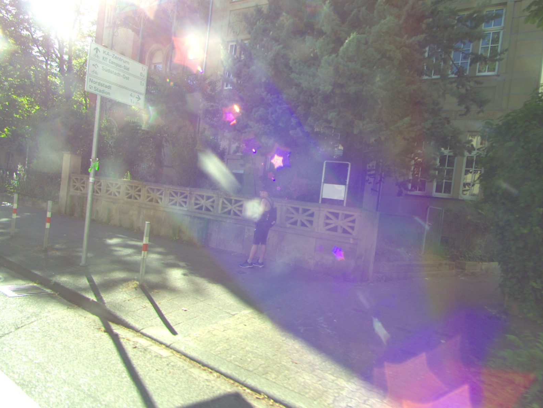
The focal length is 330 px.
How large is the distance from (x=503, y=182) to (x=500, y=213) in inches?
28.1

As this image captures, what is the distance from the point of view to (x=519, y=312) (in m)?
5.10

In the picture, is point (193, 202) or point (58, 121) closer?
point (193, 202)

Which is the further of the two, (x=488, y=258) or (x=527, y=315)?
(x=488, y=258)

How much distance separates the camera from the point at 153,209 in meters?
9.70

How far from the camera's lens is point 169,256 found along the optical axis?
23.5 ft

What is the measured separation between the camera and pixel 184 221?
905 centimetres

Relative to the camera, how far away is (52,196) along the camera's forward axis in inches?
491

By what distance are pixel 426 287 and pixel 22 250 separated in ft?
26.0

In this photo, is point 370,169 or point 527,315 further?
point 370,169

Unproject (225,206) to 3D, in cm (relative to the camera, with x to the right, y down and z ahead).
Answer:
(-114, 7, 844)

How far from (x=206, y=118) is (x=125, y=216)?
4519mm

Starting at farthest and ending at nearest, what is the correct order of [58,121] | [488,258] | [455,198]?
1. [58,121]
2. [455,198]
3. [488,258]

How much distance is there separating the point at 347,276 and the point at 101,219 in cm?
806

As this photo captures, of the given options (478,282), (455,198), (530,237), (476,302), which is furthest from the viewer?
(455,198)

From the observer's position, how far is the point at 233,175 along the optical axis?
523 inches

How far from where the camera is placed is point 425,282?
731cm

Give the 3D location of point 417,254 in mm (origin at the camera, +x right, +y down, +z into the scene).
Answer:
(4062, 1345, 9003)

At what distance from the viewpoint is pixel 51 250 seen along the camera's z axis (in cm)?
670

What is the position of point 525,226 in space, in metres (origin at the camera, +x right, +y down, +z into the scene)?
(3.80, 0.32, 4.76)

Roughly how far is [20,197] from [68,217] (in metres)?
3.69

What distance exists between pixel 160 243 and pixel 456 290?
6.92 meters

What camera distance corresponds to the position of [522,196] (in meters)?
4.77
